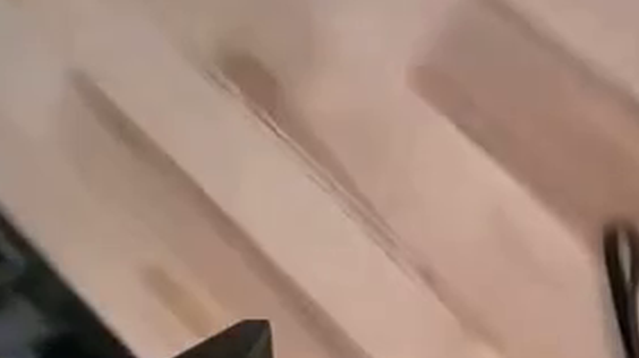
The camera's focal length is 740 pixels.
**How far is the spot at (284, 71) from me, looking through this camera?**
Roughly 0.246 metres.

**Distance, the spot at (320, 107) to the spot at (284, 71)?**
Roughly 0.017 metres.

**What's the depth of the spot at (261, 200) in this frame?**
About 0.265 metres.

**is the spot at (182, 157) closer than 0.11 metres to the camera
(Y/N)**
N

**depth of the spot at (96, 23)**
It's 0.289 metres away.

